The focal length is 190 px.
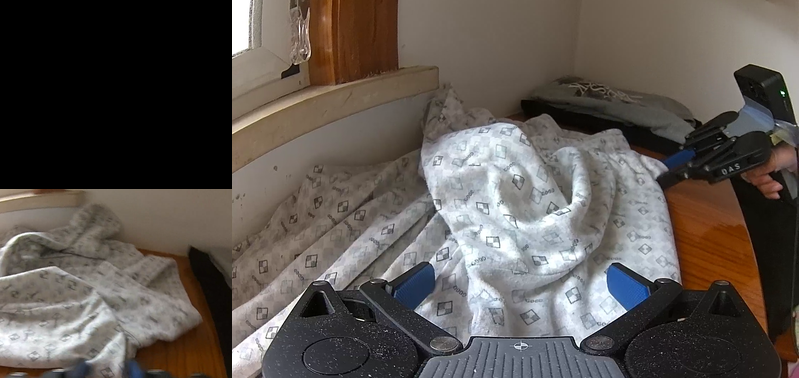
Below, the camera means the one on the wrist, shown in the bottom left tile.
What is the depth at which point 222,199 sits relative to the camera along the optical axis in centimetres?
30.9

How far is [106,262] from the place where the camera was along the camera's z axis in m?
0.264

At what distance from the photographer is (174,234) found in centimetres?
36.8

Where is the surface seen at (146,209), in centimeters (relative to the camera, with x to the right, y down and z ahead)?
(5.9, -14.5, 35.1)

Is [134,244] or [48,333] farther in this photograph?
[134,244]

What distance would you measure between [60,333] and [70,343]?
0.015 metres

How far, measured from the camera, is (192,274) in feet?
0.987

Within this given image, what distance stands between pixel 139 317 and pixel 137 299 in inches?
0.98

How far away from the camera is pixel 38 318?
160mm

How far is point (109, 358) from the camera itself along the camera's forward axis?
12.0 cm

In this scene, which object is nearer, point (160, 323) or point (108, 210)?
point (160, 323)

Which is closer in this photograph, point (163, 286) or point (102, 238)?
point (163, 286)

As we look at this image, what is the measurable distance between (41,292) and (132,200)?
0.849 ft

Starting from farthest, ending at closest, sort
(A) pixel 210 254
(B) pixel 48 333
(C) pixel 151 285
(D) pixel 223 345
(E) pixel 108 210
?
1. (E) pixel 108 210
2. (A) pixel 210 254
3. (C) pixel 151 285
4. (D) pixel 223 345
5. (B) pixel 48 333

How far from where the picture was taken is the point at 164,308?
0.190 meters

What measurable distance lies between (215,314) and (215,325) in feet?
0.058

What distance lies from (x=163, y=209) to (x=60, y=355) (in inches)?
12.63

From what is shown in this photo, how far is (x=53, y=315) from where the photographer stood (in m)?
0.161

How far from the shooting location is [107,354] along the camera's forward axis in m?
0.123

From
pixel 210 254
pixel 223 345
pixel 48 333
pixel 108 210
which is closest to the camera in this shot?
pixel 48 333

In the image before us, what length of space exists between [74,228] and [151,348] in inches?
9.47

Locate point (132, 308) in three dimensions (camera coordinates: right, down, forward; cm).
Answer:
(1.7, 2.6, 19.7)

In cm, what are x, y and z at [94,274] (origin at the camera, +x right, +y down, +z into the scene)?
(-2.8, -1.2, 25.0)
